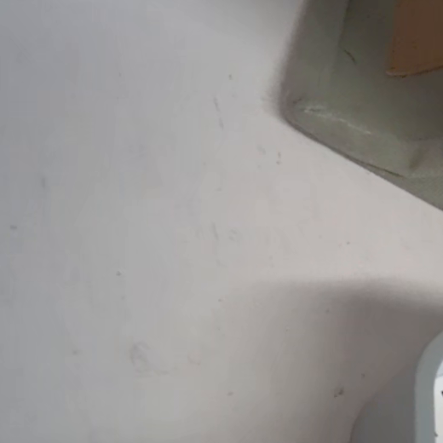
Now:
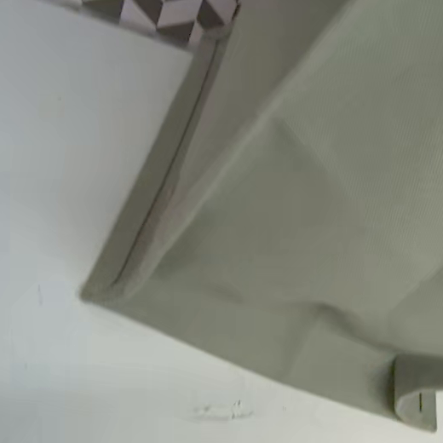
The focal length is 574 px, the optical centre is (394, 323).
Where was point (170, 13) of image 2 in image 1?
out of view
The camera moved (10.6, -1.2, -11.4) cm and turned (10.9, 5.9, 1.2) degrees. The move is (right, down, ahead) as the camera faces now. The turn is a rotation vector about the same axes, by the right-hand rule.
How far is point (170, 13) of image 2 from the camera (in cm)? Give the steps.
Same point in image 1: out of view, so can't triangulate
Depth ≈ 45.0 cm
